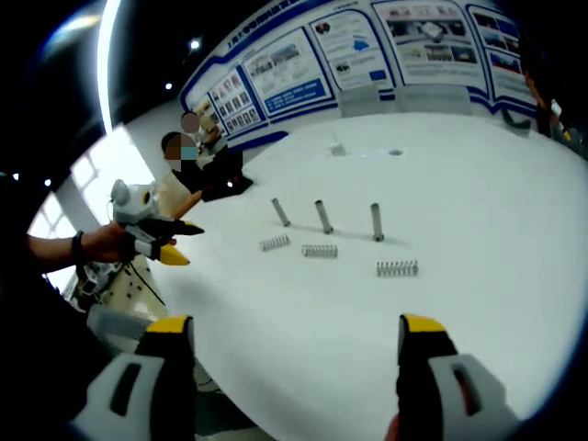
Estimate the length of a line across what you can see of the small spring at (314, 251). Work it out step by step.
Real size ≈ 5.4 cm
Endpoints: (301, 251), (337, 251)
Size in the image = 337 − 301 = 36 px
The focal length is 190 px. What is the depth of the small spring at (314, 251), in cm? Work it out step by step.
Distance from the camera = focal length × real size ÷ size in the image = 190 × 5.4 ÷ 36 = 28.5 cm
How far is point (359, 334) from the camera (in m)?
0.170
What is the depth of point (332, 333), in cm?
18.3
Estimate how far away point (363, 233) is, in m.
0.277
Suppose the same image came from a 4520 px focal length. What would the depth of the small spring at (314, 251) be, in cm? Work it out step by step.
Distance from the camera = focal length × real size ÷ size in the image = 4520 × 5.4 ÷ 36 = 678.0 cm
